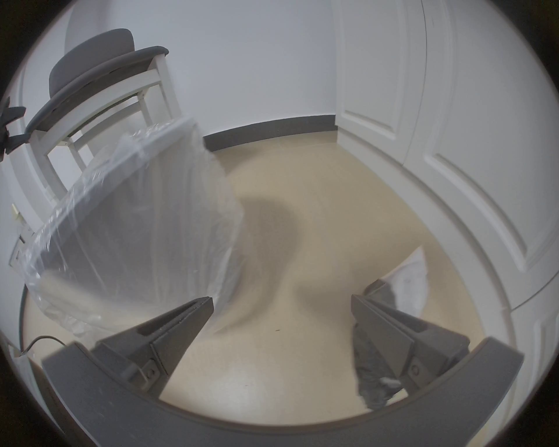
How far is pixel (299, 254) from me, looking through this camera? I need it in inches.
About 10.9 inches from the camera.
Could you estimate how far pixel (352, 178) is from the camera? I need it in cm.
42.5 centimetres or so.
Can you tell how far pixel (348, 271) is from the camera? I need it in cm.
24.2 centimetres.
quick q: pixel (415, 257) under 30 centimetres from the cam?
yes
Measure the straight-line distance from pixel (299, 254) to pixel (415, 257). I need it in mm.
Best guess: 189 millimetres.
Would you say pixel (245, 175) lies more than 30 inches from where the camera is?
no
